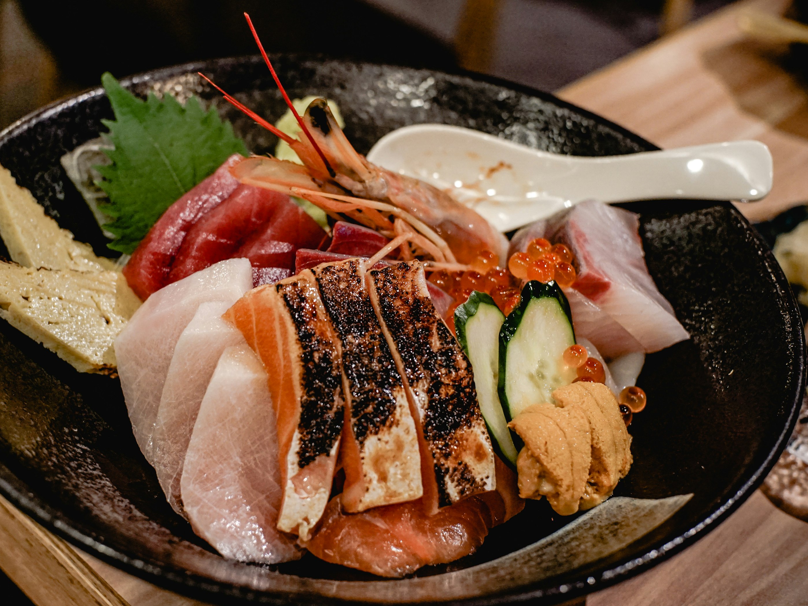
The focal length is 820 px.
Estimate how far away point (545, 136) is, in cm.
32.2
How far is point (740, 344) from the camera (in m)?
0.25
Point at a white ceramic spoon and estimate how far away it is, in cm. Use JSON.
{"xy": [564, 177], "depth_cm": 30.6}
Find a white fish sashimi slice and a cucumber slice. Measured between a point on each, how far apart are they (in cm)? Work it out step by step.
White fish sashimi slice: pixel (236, 464), depth ≈ 20.5 cm
Cucumber slice: pixel (485, 363), depth ≈ 22.2 cm
Offset across the image ≈ 7.0 cm
Depth offset = 22.2 - 20.5 = 1.7 cm
Total distance = √(offset across the image² + depth offset²) = √(7.0² + 1.7²) = 7.2 cm
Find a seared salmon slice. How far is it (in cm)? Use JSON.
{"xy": [297, 389], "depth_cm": 19.7}
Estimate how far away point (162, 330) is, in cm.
22.7
